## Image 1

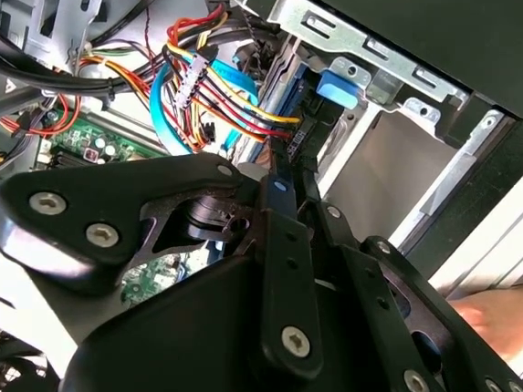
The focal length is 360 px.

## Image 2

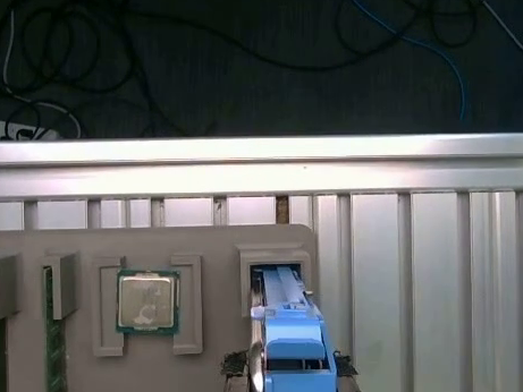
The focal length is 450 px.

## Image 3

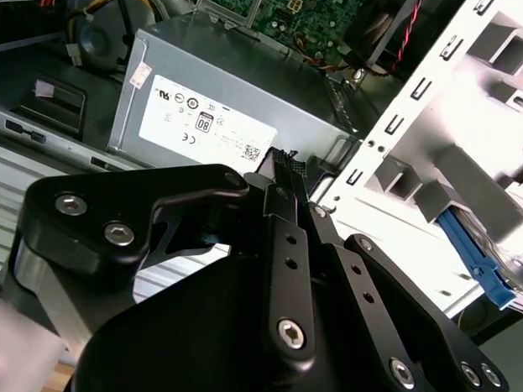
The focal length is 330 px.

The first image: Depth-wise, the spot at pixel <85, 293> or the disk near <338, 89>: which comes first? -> The spot at pixel <85, 293>
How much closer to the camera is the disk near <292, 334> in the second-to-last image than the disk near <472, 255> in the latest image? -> 6.8 inches
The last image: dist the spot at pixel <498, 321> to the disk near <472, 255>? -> 72.6 inches
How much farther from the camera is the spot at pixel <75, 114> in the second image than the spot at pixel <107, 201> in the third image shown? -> 39.7 inches
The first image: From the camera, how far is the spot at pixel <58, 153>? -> 12.6 inches
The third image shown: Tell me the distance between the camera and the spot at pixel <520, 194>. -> 14.9 inches
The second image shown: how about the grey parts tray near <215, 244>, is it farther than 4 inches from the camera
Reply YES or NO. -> YES
